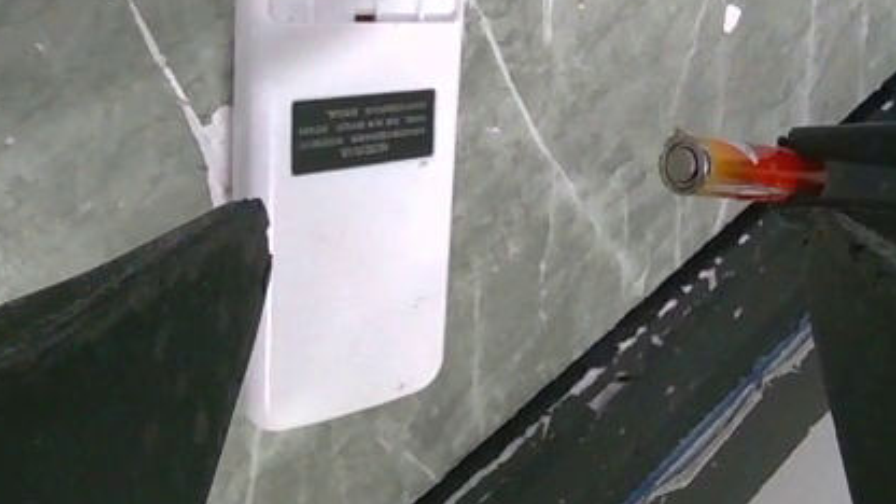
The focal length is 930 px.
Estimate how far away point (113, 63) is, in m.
0.20
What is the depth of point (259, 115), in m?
0.20
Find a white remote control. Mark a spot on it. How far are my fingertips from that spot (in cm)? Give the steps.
Where the fingertips would meet: at (532, 225), depth ≈ 14.9 cm
White remote control: at (352, 240), depth ≈ 22.1 cm
Forward = object depth − fingertip depth = 22.1 − 14.9 = 7.2 cm
Right of the fingertips ≈ -4.6 cm
Down from the fingertips ≈ 1.2 cm
Total distance = √(forward² + right² + down²) = √(7.2² + (-4.6)² + 1.2²) = 8.6 cm
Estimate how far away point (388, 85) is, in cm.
21.9
